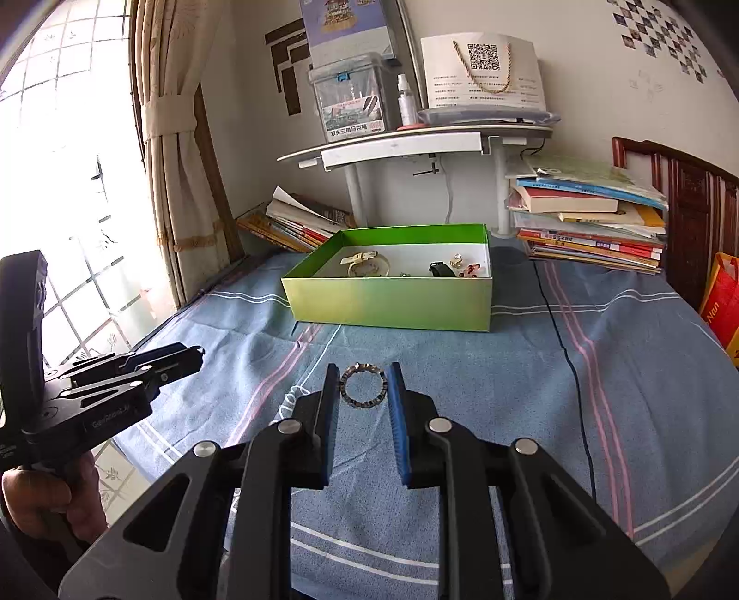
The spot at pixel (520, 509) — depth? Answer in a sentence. Relative to the camera, the spot at pixel (520, 509) sits at a depth of 5 centimetres.
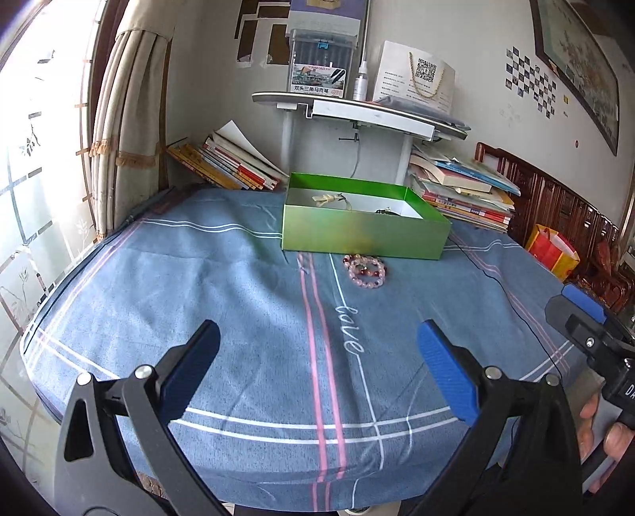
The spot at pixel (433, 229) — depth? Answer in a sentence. Relative to the camera, the spot at pixel (433, 229) sits at a depth of 36 centimetres.
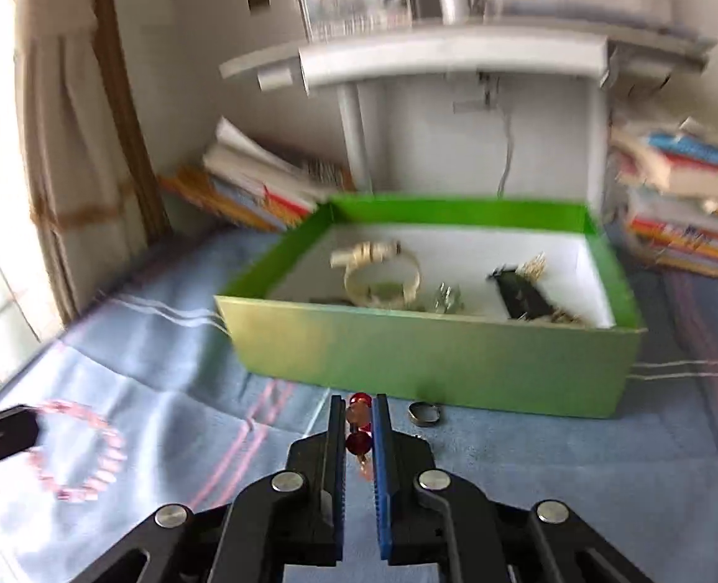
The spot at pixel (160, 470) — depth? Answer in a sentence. Relative to the camera, the spot at pixel (160, 470) sits at a depth of 22 centimetres.
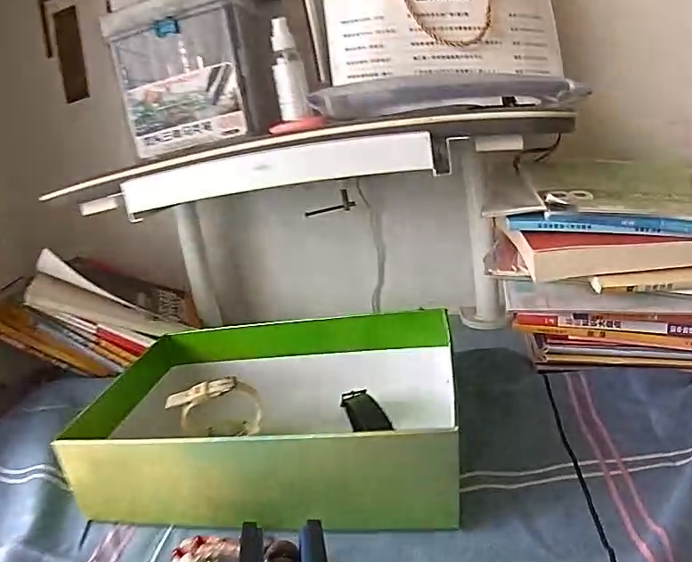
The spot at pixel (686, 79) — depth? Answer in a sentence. Relative to the camera, the spot at pixel (686, 79) sits at a depth of 60 centimetres.
